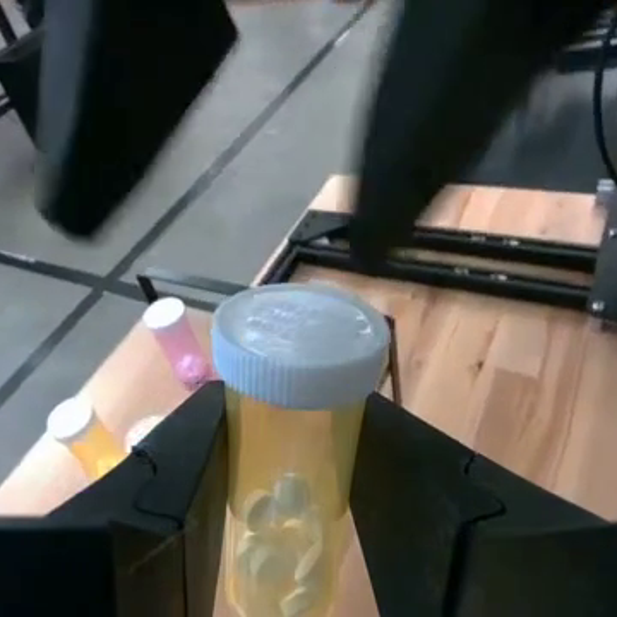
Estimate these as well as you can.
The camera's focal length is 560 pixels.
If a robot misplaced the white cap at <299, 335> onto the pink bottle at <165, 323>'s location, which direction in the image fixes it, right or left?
Right
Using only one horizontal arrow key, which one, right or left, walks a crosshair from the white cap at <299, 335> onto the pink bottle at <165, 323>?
Left
